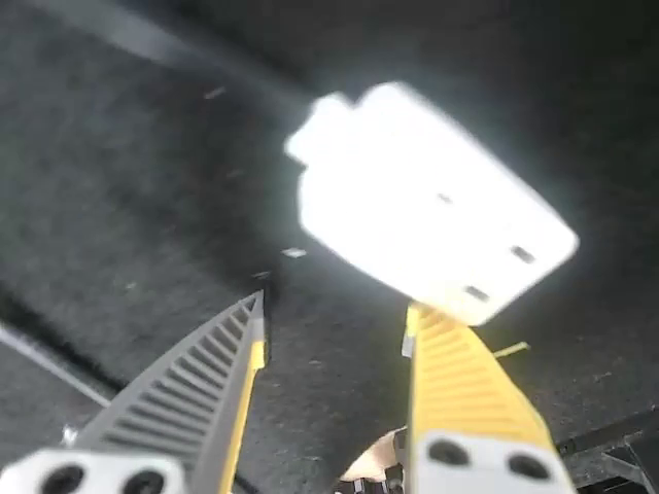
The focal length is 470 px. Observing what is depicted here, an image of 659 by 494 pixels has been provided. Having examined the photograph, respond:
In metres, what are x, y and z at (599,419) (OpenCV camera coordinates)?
(0.105, 0.066, 0.174)

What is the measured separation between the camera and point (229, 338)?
106 mm

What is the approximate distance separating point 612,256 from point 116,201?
0.425ft

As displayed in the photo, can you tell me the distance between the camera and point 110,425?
0.263ft

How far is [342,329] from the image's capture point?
0.451ft

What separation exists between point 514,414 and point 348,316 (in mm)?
58

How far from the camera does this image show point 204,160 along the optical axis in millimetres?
104

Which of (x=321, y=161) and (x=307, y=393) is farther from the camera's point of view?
(x=307, y=393)

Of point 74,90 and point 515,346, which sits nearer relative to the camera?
point 74,90

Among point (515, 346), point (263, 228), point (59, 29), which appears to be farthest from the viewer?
point (515, 346)

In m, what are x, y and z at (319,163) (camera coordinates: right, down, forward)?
(0.000, -0.017, 0.101)

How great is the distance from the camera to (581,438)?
181mm

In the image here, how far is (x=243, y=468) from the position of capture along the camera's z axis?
0.177 metres

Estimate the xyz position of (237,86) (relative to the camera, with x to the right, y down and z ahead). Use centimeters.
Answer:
(-1.6, -3.1, 9.6)

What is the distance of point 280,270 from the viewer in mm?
123

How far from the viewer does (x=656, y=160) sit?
113 millimetres

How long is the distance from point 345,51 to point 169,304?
0.259 feet

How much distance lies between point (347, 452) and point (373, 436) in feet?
0.042

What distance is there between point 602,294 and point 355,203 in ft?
0.280

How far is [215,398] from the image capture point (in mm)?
90

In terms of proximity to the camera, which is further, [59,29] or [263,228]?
[263,228]

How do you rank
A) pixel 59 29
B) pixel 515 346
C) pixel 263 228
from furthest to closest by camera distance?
pixel 515 346, pixel 263 228, pixel 59 29
